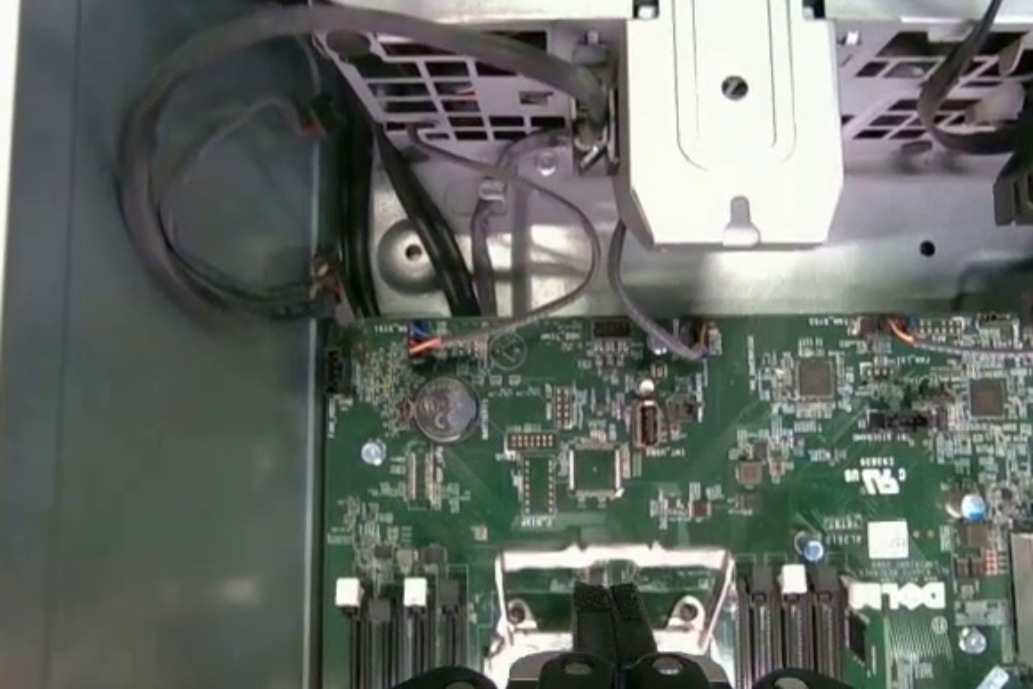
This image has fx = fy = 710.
Input: Relative to the silver bracket @ 727,79, how far left/right, up/down and forward/back is the round coin battery @ 444,408, using the camera's directions?
Output: left by 0.076 m, down by 0.084 m, forward by 0.066 m
Input: what sideways direction should the green motherboard @ 745,470 move in to be centred in the image horizontally?
Output: left
Input: Assuming the green motherboard @ 745,470 stays put, should the silver bracket be carried down or up in the picture to reach it?
Output: down
